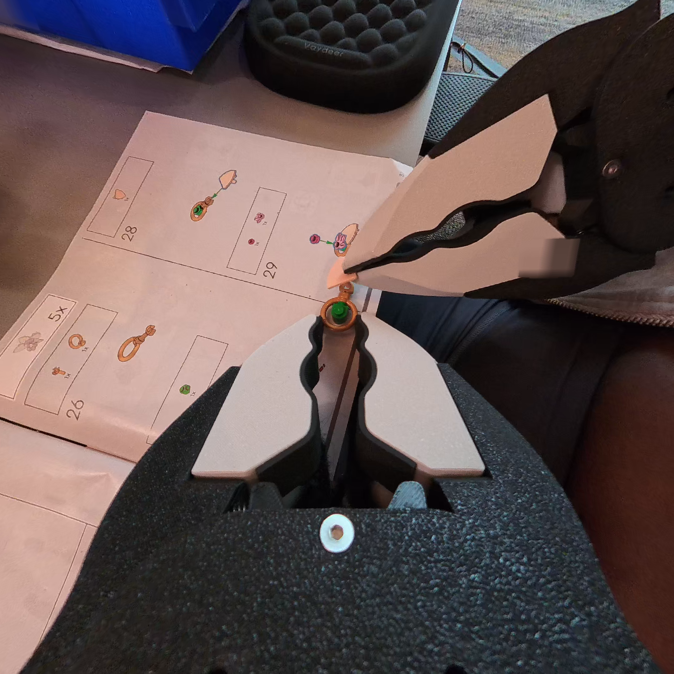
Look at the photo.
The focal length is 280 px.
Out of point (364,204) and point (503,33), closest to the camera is point (364,204).
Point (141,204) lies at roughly 16.7cm from the camera.
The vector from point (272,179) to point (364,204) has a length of 5.8cm.
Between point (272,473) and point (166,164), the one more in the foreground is point (272,473).
